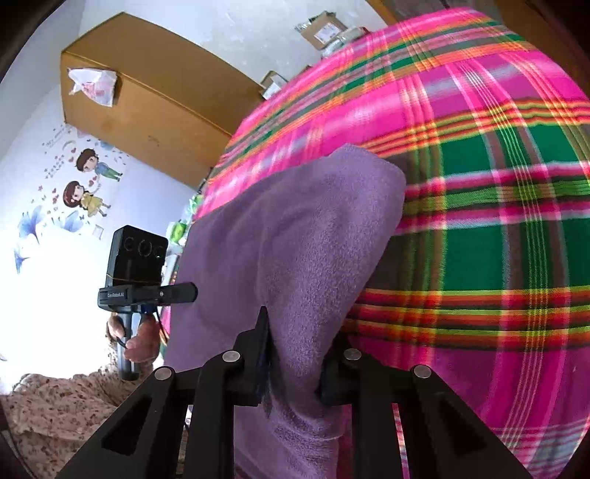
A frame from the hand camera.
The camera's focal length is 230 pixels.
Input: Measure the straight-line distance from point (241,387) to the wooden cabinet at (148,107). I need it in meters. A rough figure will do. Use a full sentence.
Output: The wooden cabinet at (148,107) lies at a distance from point (241,387) of about 1.43 m.
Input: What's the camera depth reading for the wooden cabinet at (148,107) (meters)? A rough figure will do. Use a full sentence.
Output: Along the camera's viewing axis, the wooden cabinet at (148,107) is 0.88 m out.
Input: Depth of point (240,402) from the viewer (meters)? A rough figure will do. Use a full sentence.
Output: Point (240,402) has a depth from the camera of 0.07 m.
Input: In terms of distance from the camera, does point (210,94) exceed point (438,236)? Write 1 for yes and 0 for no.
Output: 1
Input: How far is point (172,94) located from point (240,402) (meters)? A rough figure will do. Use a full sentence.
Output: Point (172,94) and point (240,402) sit about 1.34 m from each other.
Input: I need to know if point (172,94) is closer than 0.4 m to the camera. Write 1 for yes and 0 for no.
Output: 0
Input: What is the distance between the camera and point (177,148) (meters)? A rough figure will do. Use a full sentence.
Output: Seen from the camera, point (177,148) lies at a depth of 1.24 m.
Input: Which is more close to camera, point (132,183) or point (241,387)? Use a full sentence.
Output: Between point (241,387) and point (132,183), the nearer to the camera turns out to be point (241,387).
